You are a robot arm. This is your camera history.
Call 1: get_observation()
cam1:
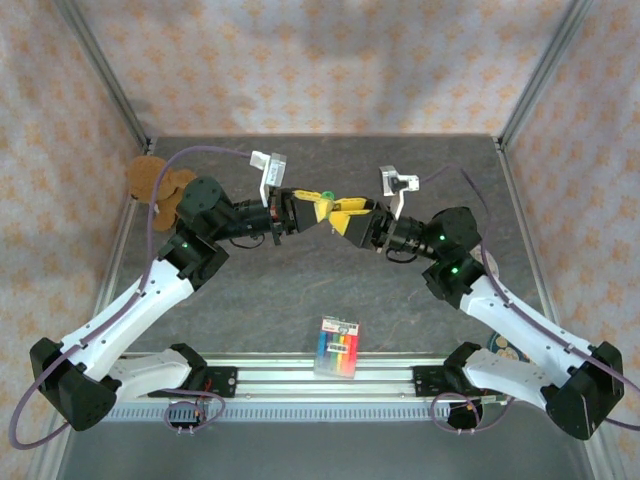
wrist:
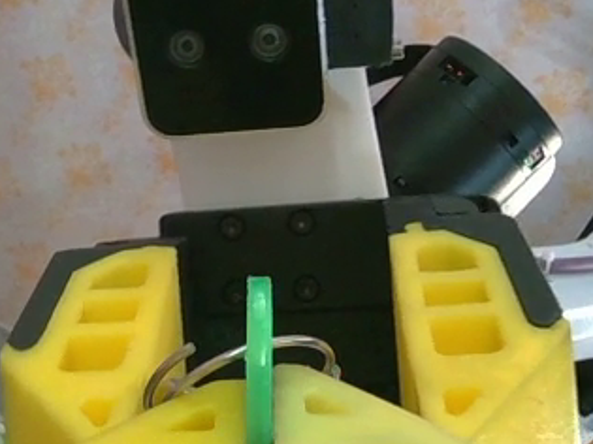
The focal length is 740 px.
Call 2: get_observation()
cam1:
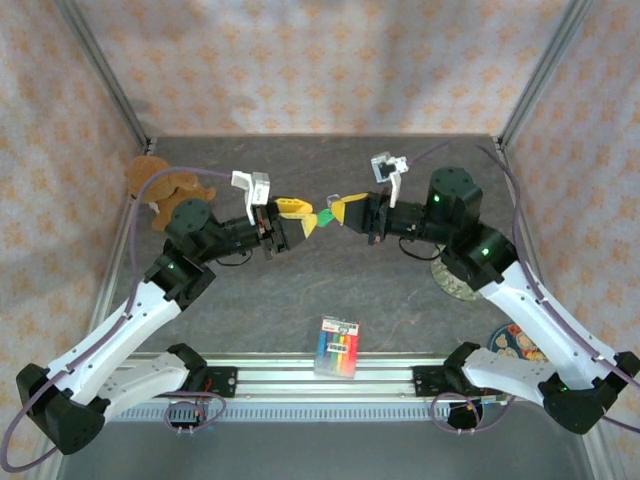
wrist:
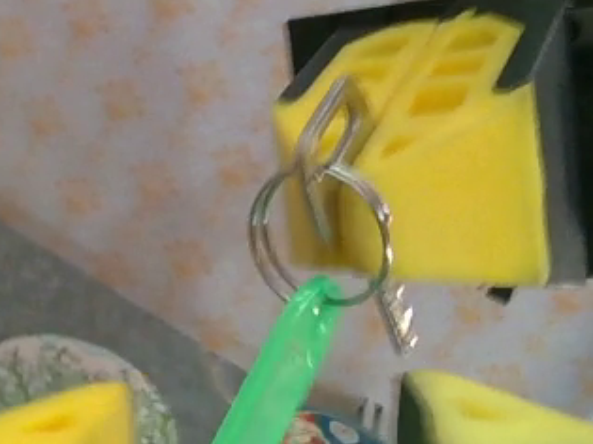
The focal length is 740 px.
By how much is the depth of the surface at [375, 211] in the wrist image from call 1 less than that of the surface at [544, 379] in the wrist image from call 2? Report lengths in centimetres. 62.6 centimeters.
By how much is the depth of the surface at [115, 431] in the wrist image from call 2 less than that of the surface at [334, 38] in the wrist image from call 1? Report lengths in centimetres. 7.4 centimeters.
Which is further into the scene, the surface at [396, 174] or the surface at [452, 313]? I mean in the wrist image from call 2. The surface at [452, 313].
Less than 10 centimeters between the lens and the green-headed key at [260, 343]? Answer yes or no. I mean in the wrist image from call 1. Yes.
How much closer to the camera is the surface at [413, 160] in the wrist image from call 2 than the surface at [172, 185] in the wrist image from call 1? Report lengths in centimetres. 62.4 centimeters.
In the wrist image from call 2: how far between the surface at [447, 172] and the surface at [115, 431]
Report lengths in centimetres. 6.2 centimeters.
